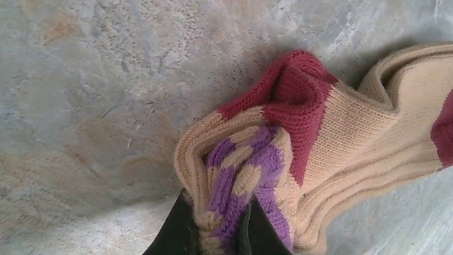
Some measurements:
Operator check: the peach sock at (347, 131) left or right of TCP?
From what I can see, right.
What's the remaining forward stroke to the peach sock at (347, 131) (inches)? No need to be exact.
Approximately 1in.
